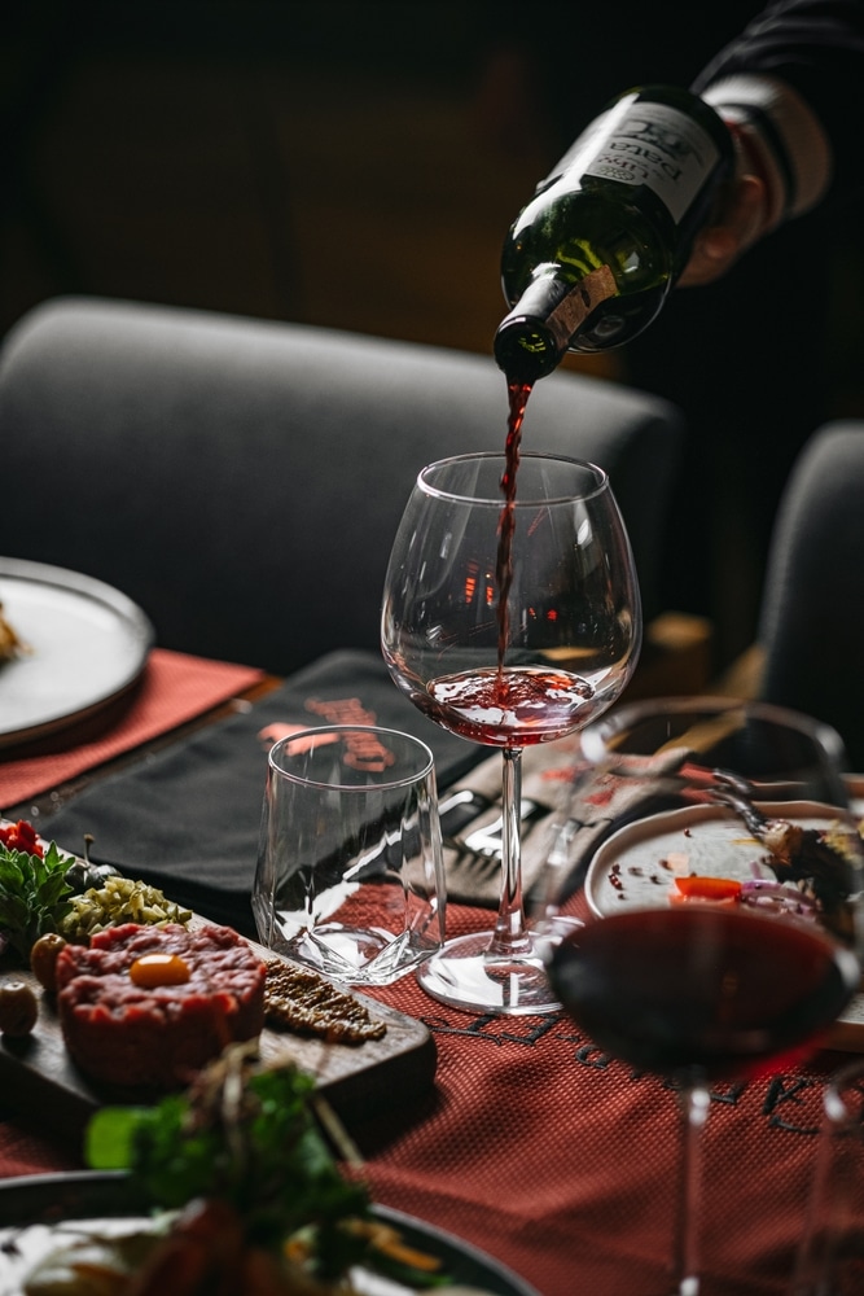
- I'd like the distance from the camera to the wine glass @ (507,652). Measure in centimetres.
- 92.2cm
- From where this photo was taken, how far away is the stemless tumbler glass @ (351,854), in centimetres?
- 89.8cm
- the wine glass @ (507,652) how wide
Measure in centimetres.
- 10.2cm
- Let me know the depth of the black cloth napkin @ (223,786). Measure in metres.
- 1.094m
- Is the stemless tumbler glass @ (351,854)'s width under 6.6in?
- Yes
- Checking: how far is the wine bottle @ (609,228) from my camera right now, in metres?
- 1.020m
